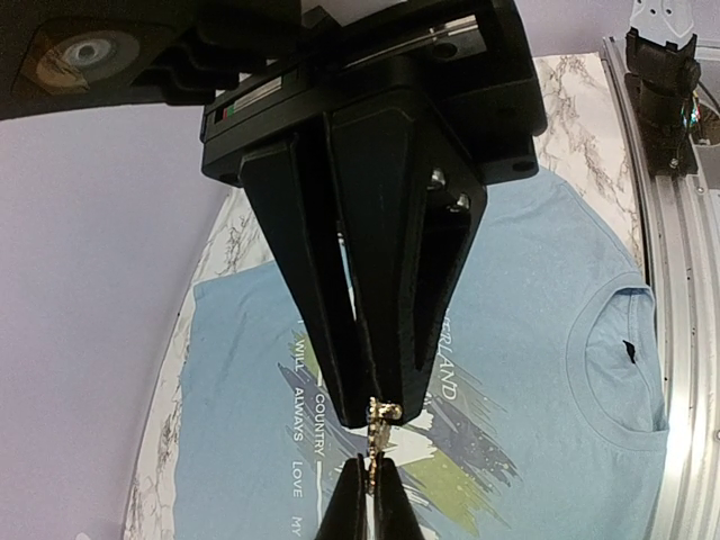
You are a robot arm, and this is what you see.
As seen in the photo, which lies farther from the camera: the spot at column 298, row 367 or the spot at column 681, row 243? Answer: The spot at column 298, row 367 is more distant.
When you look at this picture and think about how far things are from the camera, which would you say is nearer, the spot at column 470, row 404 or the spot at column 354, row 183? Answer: The closer one is the spot at column 354, row 183.
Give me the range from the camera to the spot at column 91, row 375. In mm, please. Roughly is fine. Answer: Looks like 504 mm.
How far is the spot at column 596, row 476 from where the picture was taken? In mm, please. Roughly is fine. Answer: The spot at column 596, row 476 sits about 267 mm away.
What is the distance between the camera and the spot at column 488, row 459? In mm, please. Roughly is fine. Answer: It's about 323 mm away.
